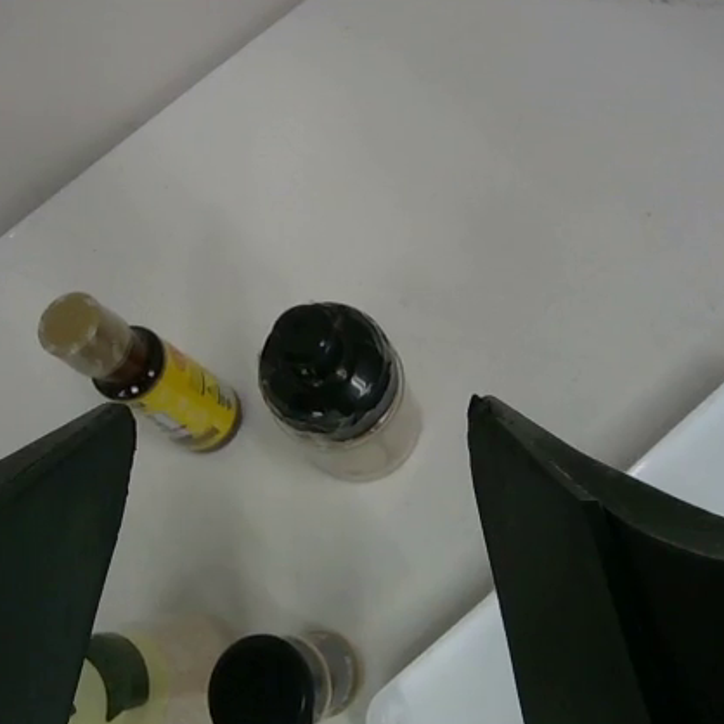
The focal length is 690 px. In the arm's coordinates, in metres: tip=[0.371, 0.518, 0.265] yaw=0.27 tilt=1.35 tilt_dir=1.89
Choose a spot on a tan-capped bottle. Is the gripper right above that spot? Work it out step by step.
Tan-capped bottle: at (134, 368)
Going straight down, the gripper lands at: (412, 561)
Offset right in the image ≈ -0.104 m
Offset up in the image ≈ 0.069 m
Image right, in the arm's axes = (cos(yaw), sin(yaw)) = (cos(0.27), sin(0.27)) = (0.964, 0.267)
Image up, in the arm's axes = (-sin(yaw), cos(yaw)) = (-0.267, 0.964)
Move = offset right * image right + offset up * image up = -0.104 * (0.964, 0.267) + 0.069 * (-0.267, 0.964) = (-0.119, 0.039) m
Target = tip + move = (0.371, 0.518) + (-0.119, 0.039) = (0.252, 0.557) m
Length of the move = sqrt((-0.119)^2 + 0.039^2) = 0.125 m
Lined up (within 0.02 m)? 0.125 >= 0.02, so no
